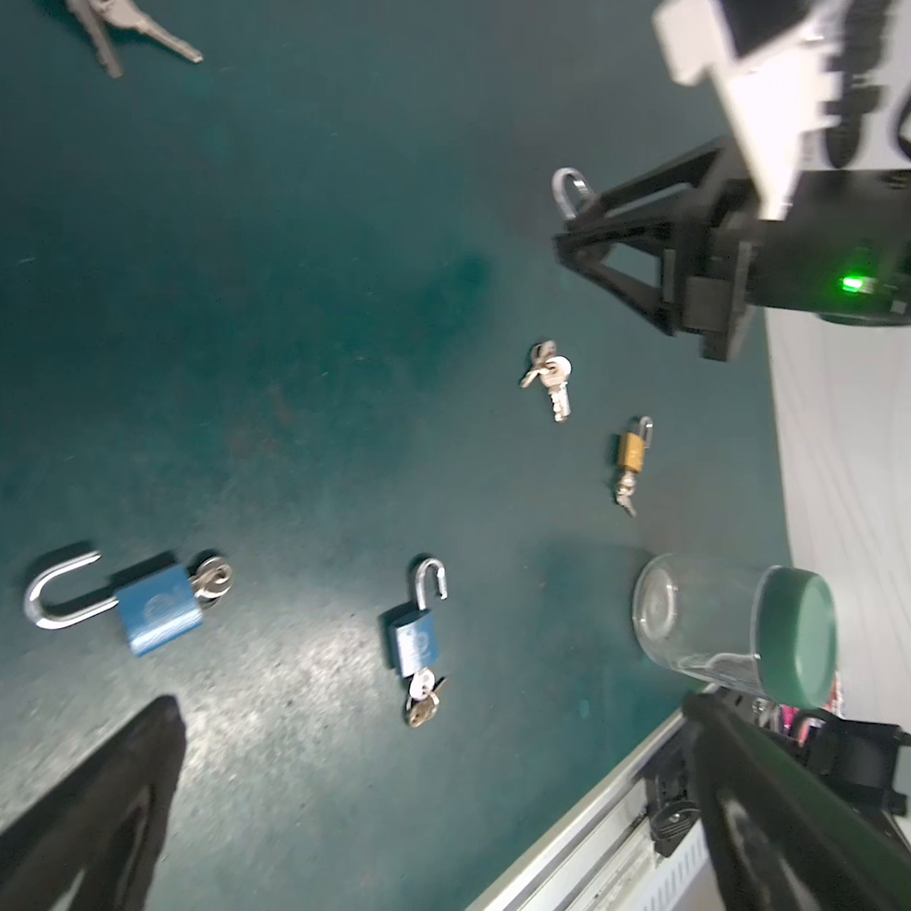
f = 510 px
Operator: Gripper shoves the key @ (169, 42) sideways, camera view: which way does it go, right or left?
Robot: Left.
Operator: Using the usual image convention with the origin at the top-left corner, which has a smaller row index: the unlatched blue padlock @ (159, 605) or the key @ (169, 42)?
Robot: The key.
Operator: If this image were a map with north pointing up, which of the key @ (169, 42) or the unlatched blue padlock @ (159, 605) would lie further north?
Robot: The key.
Operator: Turning the photo upside down by flipping it top to bottom, on which side would the key @ (169, 42) appear, right or left?
Robot: Left.
